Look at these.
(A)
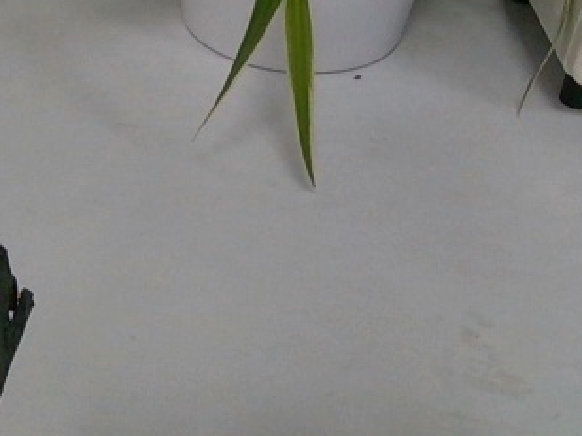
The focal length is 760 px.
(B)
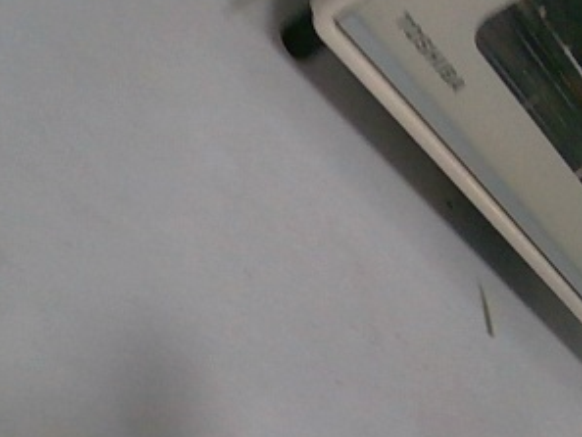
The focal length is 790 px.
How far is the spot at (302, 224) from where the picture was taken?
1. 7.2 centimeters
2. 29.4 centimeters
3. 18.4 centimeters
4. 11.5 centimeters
2
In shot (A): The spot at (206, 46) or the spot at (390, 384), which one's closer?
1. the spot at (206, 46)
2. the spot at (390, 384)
2
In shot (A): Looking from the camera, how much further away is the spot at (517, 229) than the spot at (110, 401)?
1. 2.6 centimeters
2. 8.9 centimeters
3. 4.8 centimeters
2
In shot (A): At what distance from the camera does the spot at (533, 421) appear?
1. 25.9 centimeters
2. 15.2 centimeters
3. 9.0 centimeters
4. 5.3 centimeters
1
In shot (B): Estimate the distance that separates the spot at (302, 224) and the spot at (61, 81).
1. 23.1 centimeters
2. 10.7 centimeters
2
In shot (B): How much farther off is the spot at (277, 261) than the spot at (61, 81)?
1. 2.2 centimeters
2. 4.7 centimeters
2
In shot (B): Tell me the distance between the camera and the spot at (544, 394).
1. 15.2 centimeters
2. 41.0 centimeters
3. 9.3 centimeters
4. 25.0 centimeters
2
